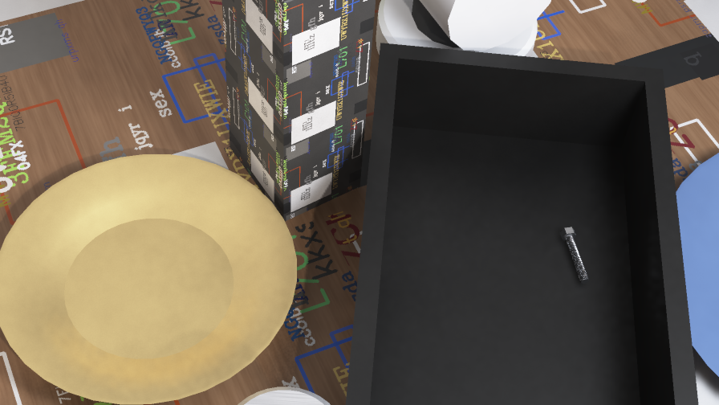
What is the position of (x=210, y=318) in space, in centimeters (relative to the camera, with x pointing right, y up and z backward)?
(-9.7, -7.6, -77.1)

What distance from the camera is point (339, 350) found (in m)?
0.766

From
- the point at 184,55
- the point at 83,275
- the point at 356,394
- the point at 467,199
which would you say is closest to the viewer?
the point at 356,394

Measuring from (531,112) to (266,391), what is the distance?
1.127 ft

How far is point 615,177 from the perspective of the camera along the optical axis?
86.3cm

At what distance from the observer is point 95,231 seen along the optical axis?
0.807 m

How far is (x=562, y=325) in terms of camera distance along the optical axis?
30.83 inches

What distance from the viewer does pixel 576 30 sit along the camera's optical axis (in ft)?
3.143

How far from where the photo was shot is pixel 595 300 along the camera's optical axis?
2.614 ft

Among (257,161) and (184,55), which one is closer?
(257,161)

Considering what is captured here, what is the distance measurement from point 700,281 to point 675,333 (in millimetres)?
111

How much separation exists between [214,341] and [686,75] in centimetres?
43.7

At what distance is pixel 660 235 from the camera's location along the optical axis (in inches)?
29.22

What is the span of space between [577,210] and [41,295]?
0.375m

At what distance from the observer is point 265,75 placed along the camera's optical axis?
736mm

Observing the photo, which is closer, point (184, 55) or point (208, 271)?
point (208, 271)

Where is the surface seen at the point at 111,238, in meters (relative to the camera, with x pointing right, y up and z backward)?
(-0.169, -0.024, -0.806)

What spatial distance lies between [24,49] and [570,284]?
0.453 metres

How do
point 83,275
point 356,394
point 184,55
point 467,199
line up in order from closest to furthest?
1. point 356,394
2. point 83,275
3. point 467,199
4. point 184,55

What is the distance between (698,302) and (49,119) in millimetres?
481

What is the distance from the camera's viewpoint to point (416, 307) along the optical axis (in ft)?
2.578

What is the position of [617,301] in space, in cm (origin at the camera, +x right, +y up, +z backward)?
(17.4, -6.7, -79.7)

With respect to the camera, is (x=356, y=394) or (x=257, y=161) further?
(x=257, y=161)
